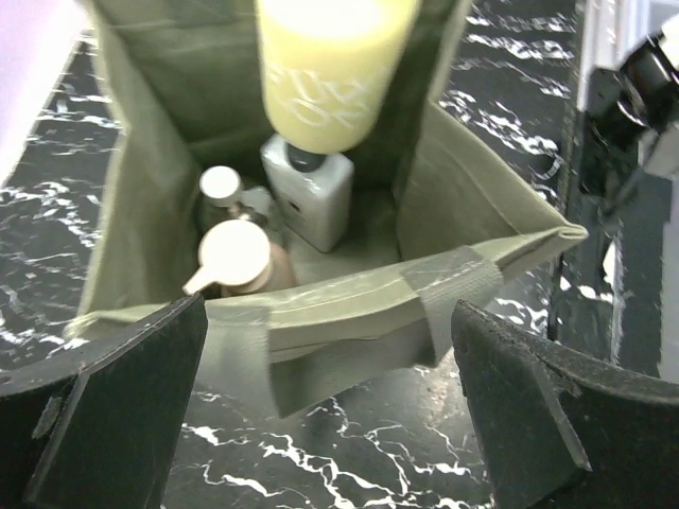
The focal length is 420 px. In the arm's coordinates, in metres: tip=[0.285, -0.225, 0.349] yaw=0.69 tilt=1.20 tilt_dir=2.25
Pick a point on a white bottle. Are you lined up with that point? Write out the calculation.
White bottle: at (312, 191)
Going straight down, the gripper lands at: (326, 332)
Offset right in the image ≈ -0.012 m
Offset up in the image ≈ 0.137 m
Image right, in the arm's axes = (cos(yaw), sin(yaw)) = (cos(0.69), sin(0.69)) = (0.771, 0.637)
Image up, in the arm's axes = (-sin(yaw), cos(yaw)) = (-0.637, 0.771)
Move = offset right · image right + offset up · image up = -0.012 · (0.771, 0.637) + 0.137 · (-0.637, 0.771) = (-0.097, 0.098) m
Goal = tip + move = (0.285, -0.225) + (-0.097, 0.098) = (0.188, -0.127) m
Distance to move = √((-0.097)² + 0.098²) = 0.138 m
Lined up (within 0.02 m)? 0.138 ≥ 0.02, so no
